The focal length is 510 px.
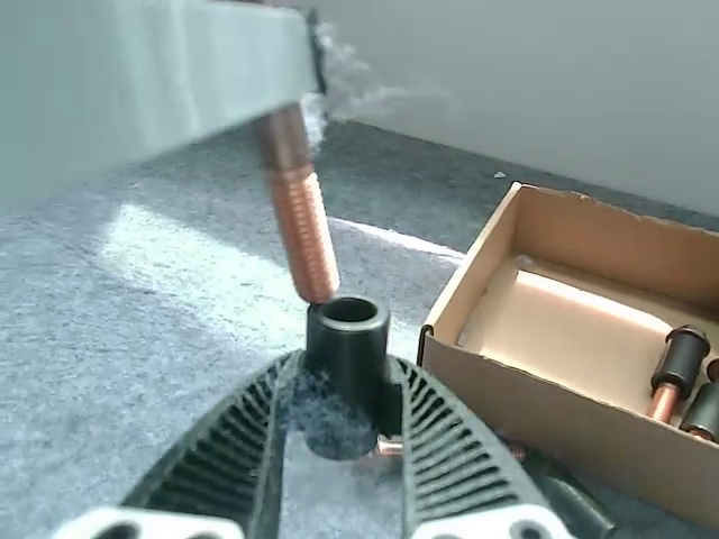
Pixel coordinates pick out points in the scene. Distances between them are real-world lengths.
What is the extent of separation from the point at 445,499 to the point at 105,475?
0.632 ft

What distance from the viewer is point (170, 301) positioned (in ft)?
1.002

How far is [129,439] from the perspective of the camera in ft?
0.759

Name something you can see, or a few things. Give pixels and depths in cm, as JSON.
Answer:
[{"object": "black sleeve", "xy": [346, 357], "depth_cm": 10.3}]

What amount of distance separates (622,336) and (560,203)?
0.088 metres

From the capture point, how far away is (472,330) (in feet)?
0.949

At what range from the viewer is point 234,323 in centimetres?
29.2

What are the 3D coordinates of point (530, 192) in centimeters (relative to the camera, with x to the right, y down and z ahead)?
(10.1, -4.9, 32.3)

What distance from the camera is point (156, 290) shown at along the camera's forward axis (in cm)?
31.3

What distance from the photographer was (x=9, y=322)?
11.34 inches

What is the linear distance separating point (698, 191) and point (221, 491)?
0.436 meters

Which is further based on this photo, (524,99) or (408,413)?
(524,99)

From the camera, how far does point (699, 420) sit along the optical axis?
0.226 metres

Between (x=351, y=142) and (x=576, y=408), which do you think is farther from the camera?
(x=351, y=142)

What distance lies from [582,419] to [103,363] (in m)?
0.233

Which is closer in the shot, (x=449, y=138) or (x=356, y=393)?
(x=356, y=393)

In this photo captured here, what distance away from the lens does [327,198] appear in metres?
0.407

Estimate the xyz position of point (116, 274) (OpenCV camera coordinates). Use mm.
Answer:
(-163, 3, 324)
